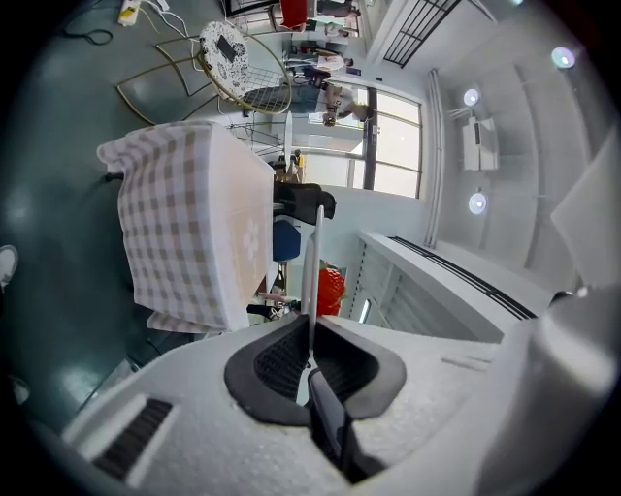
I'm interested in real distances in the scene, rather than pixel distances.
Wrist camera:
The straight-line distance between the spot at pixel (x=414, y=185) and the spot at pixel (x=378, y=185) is 1.38 m.
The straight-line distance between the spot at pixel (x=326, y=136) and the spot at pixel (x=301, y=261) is 3.38 m.
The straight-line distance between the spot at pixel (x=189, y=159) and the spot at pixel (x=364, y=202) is 4.21 m.
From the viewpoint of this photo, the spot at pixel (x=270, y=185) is 0.81 m away.
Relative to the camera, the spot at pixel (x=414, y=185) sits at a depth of 4.12 m.
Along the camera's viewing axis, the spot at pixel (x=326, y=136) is 2.60 m out.
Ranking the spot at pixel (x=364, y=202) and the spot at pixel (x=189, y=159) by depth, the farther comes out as the spot at pixel (x=364, y=202).
